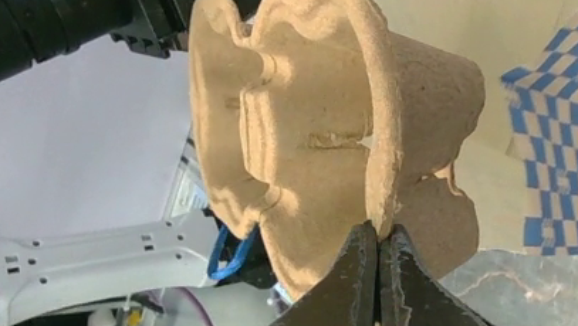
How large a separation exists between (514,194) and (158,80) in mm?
711

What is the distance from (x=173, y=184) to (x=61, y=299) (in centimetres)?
42.7

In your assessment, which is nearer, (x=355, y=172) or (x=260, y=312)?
(x=355, y=172)

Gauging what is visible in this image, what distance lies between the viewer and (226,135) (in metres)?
0.216

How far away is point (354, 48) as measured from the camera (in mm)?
167

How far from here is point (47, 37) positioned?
1.064 ft

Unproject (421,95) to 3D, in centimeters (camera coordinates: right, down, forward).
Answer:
(3.3, -1.7, 15.0)

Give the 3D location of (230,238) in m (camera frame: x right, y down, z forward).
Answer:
(-0.052, 0.072, 0.596)

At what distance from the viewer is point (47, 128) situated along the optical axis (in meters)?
0.820

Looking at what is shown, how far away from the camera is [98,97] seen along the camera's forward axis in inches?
33.13

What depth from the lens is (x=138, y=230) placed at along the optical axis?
1.921ft

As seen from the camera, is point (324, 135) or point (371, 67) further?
point (324, 135)

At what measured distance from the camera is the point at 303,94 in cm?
17.4

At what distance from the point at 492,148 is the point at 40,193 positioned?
73.8cm

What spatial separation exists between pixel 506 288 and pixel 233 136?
39.5cm

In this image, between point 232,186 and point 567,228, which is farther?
point 567,228

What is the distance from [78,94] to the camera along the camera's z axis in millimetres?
825

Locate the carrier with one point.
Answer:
[313, 95]
